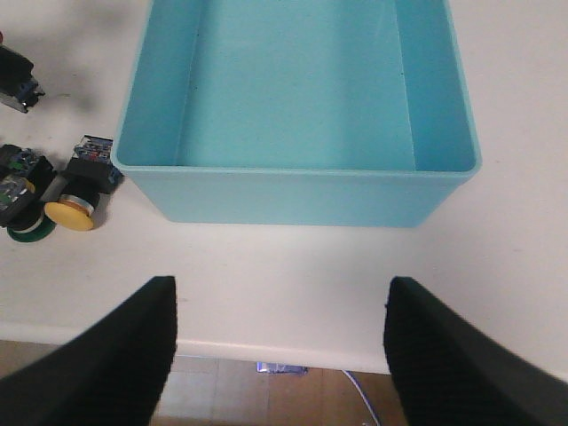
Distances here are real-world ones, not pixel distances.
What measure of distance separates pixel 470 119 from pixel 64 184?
0.33 metres

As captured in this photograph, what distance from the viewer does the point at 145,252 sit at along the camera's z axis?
35.7cm

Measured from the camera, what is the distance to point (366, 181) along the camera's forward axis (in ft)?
0.93

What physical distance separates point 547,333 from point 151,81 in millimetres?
354

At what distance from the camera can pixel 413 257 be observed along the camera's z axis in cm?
35.4

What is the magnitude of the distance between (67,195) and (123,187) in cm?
5.0

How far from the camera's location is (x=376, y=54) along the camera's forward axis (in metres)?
0.44

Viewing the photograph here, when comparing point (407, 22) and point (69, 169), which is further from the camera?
point (407, 22)

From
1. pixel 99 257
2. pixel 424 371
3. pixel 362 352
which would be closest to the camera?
pixel 424 371

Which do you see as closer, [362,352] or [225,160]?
[362,352]

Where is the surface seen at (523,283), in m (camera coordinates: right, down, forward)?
(0.189, 0.063, 0.345)

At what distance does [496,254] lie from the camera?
1.165 feet

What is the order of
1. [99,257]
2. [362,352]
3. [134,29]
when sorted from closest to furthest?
[362,352], [99,257], [134,29]

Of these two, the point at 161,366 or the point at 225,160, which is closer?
the point at 161,366

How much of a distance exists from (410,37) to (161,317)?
1.298ft

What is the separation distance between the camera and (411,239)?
1.184ft

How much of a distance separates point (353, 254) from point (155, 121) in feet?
0.63

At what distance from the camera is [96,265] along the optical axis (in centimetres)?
35.2

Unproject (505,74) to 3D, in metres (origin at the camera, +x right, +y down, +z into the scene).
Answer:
(0.223, -0.128, 0.439)

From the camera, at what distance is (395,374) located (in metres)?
0.11

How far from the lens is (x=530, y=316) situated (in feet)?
1.09

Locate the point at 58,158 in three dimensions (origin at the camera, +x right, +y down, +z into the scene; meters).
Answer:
(-0.202, -0.040, 0.400)

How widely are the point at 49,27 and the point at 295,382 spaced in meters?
0.83
